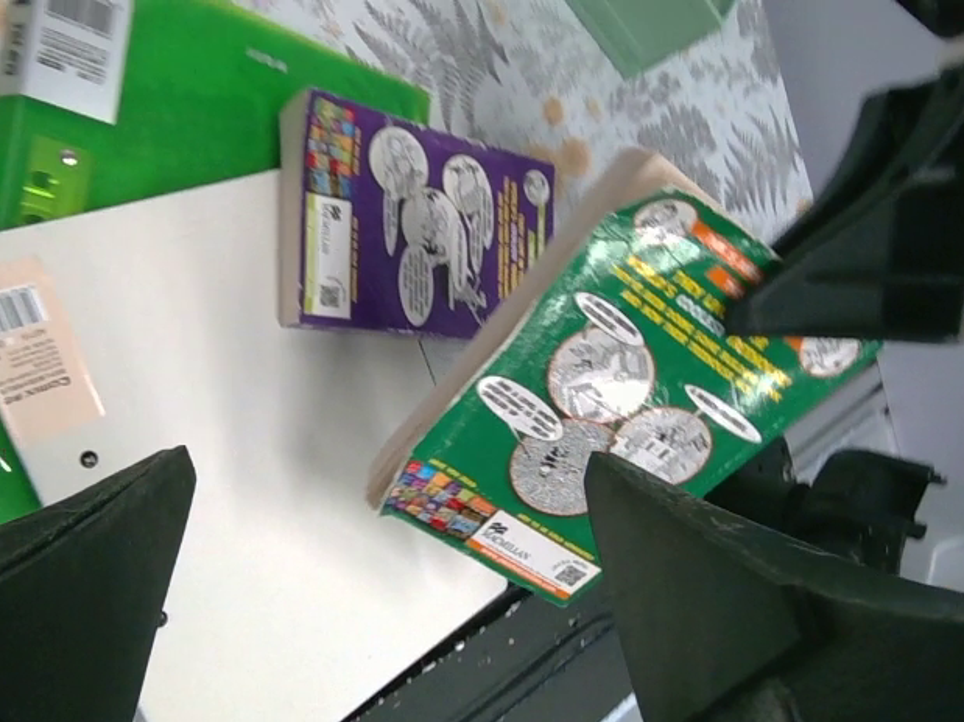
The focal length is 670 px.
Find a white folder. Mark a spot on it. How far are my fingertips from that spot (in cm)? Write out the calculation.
Where the fingertips would meet: pixel (385, 465), depth ≈ 14.9 cm
White folder: pixel (316, 595), depth ≈ 37.8 cm
Forward = object depth − fingertip depth = 37.8 − 14.9 = 22.9 cm
Right of the fingertips ≈ -4.2 cm
Down from the fingertips ≈ 10.3 cm
Straight-line distance = √(forward² + right² + down²) = √(22.9² + (-4.2)² + 10.3²) = 25.5 cm
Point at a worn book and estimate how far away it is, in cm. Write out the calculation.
Pixel: (418, 209)
Edge pixels: (405, 332), (419, 124)
Apparent size = √((419 − 405)² + (332 − 124)²) = 208 px
True size ≈ 13.1 cm
Distance = focal length × true size ÷ apparent size = 670 × 13.1 ÷ 208 = 42.2 cm
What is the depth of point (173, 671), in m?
0.329
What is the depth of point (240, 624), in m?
0.350
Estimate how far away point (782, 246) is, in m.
0.280
